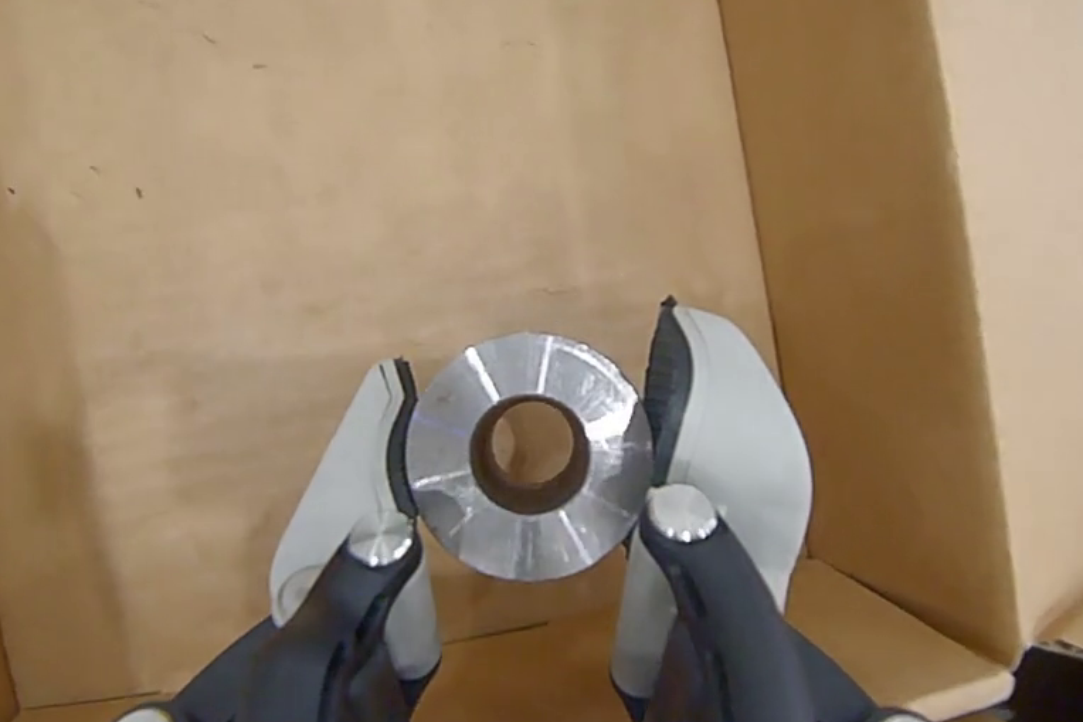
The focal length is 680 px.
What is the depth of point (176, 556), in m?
0.161
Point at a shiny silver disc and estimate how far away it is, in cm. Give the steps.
Location: (505, 524)
Endpoints: (493, 341), (567, 575)
Apparent size = √((567 - 493)² + (575 - 341)²) = 245 px
Physical size ≈ 4.0 cm
Distance = focal length · physical size / apparent size = 680 · 4.0 / 245 = 11.1 cm
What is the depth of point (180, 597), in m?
0.161
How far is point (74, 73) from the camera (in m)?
0.156
